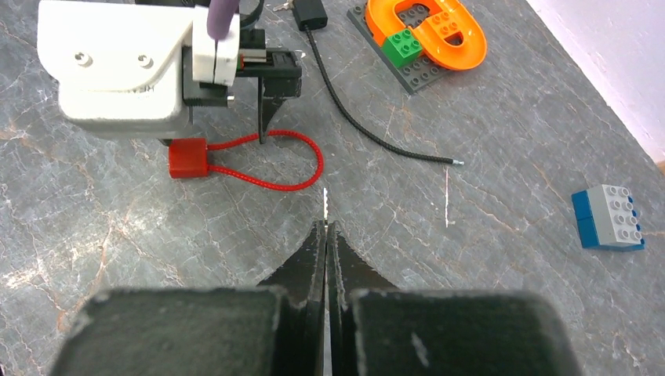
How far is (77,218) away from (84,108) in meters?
0.20

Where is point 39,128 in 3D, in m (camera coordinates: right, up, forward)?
(-0.249, 0.052, 0.287)

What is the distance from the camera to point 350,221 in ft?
1.07

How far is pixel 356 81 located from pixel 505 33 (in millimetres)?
248

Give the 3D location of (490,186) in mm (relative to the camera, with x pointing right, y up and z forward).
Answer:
(178, 3, 377)

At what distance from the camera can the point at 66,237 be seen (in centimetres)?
26.6

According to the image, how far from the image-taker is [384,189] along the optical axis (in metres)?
0.34

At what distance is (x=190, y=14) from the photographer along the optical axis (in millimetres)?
128

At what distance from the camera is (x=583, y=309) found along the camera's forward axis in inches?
13.98

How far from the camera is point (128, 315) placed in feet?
0.11

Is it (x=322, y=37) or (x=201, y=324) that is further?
(x=322, y=37)

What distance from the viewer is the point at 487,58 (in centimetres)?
44.0

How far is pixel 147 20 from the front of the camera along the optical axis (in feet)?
0.41

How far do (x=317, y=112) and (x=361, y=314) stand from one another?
1.099 ft

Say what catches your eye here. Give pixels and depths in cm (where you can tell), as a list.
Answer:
- thin black cord (368, 132)
- thin pale toothed metal key (325, 202)
- blue-and-grey brick (611, 222): 35.2 cm
- green brick (403, 47): 36.9 cm
- dark grey studded baseplate (419, 74): 39.1 cm

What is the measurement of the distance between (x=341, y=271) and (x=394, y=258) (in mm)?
246

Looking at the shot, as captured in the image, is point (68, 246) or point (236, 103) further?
point (236, 103)

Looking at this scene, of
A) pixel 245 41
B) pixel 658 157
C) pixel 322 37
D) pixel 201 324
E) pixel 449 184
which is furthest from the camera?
pixel 658 157
